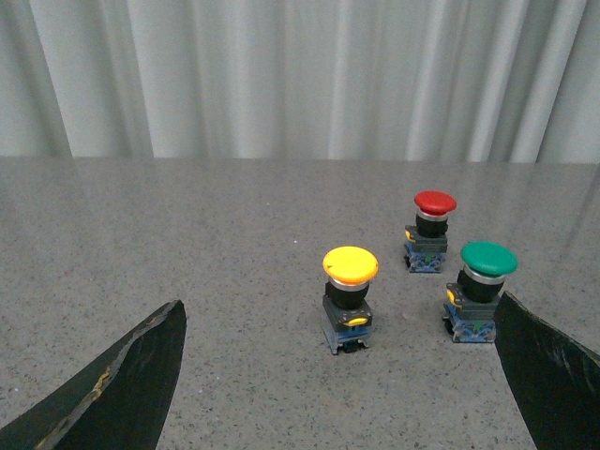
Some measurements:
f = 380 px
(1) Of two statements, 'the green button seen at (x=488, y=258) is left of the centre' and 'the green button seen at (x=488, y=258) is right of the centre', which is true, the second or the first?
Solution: the second
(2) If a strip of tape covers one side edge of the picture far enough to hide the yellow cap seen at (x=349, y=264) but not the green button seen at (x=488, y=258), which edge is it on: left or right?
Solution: left
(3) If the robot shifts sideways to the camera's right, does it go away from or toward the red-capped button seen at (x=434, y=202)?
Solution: toward
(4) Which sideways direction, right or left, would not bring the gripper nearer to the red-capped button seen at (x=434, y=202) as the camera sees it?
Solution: left
